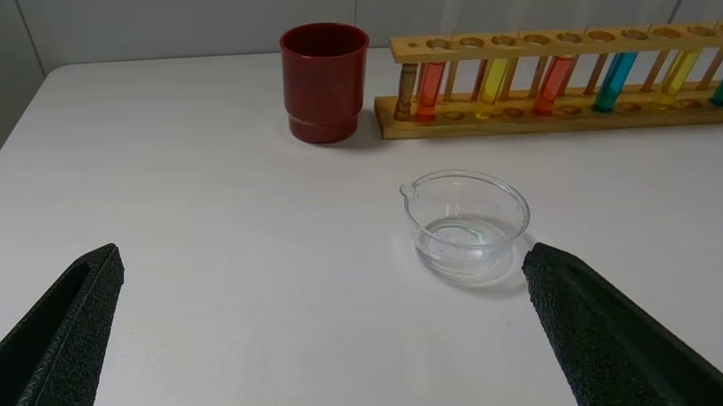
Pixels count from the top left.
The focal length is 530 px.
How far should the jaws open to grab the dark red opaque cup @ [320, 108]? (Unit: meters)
Close to 0.074 m.
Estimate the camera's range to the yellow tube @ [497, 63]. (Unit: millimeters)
Approximately 476 mm.
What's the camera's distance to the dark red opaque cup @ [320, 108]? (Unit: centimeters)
I'd estimate 48.9 cm.
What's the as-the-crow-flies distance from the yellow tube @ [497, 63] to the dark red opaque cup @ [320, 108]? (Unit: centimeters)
Looks like 16.6 cm.
